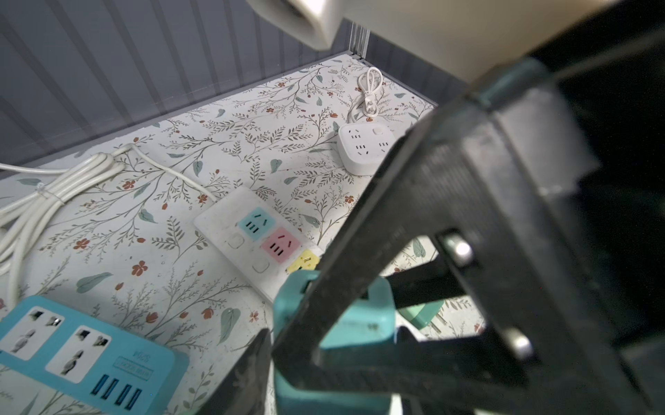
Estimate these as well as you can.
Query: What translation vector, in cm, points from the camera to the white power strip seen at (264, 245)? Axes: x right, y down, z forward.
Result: (-8.0, 4.2, 27.3)
